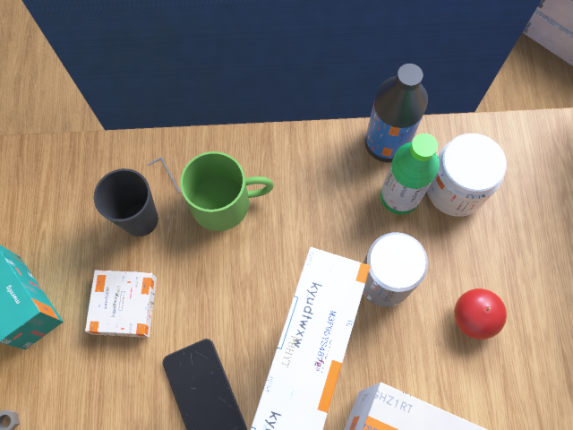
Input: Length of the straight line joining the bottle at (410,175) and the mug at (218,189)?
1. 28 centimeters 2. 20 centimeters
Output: 1. 28 centimeters
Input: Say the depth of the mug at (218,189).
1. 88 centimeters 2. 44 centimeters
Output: 1. 88 centimeters
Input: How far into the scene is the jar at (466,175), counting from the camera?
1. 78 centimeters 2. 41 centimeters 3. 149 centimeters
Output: 1. 78 centimeters
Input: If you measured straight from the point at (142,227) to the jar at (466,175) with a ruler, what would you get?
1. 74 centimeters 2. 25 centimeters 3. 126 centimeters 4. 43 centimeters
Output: 4. 43 centimeters
